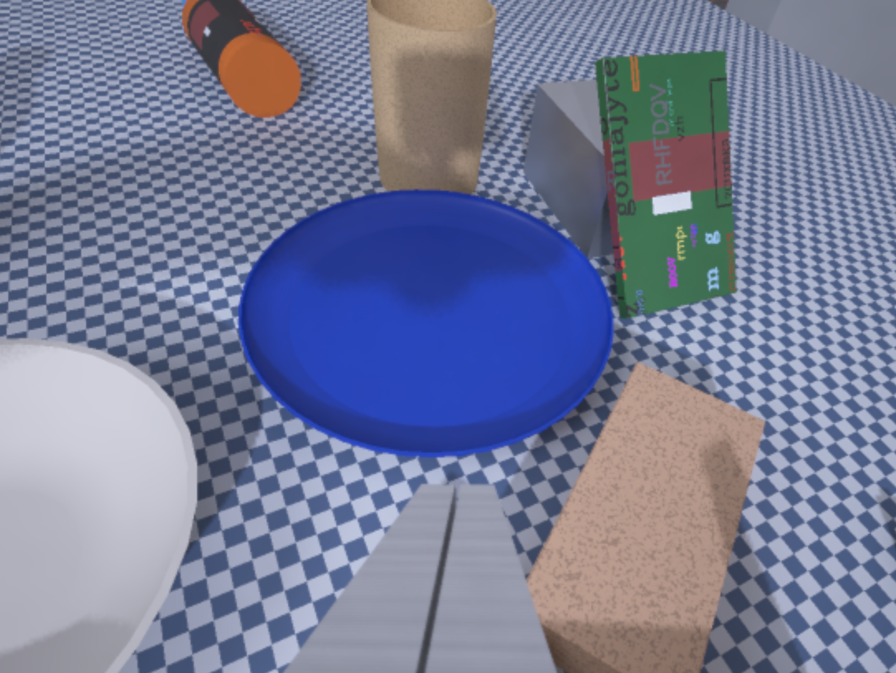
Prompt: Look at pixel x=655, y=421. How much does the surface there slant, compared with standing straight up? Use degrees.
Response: 90

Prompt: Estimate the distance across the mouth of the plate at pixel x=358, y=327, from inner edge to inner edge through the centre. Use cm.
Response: 18.9

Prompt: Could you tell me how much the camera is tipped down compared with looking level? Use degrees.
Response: 48

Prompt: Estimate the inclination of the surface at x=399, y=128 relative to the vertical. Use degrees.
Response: 1

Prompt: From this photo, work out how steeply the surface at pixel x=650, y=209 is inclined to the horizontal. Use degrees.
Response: 51

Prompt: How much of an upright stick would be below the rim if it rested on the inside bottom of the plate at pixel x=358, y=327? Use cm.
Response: 1.2

